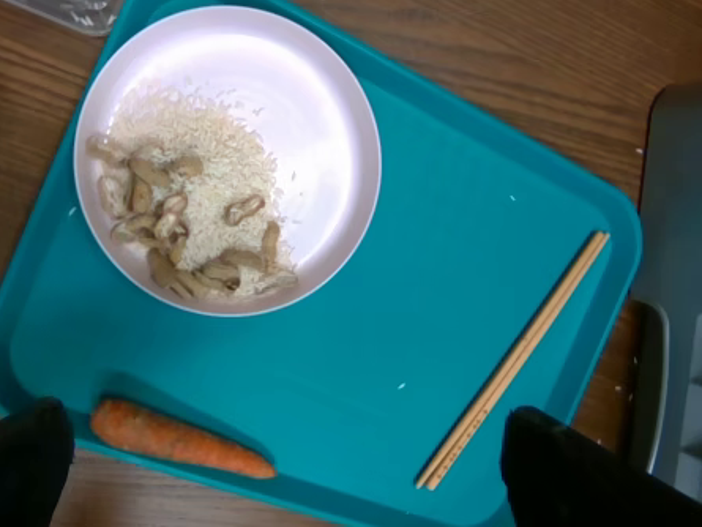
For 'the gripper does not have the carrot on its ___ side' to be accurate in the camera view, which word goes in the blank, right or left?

Right.

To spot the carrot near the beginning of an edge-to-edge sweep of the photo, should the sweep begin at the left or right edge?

Left.

